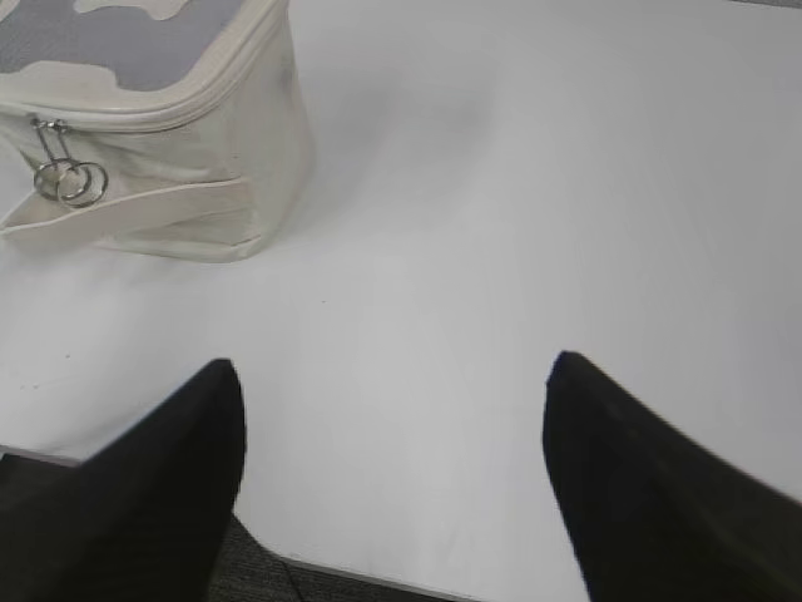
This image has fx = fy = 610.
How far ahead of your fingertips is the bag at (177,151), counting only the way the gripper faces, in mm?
Roughly 235 millimeters
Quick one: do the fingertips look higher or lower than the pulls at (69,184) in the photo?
Lower
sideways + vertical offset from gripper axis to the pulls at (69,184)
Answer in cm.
Left 18.5 centimeters / down 2.6 centimeters
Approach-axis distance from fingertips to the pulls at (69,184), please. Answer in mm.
Roughly 253 millimeters
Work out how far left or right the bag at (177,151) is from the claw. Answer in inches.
Left 4.5 inches
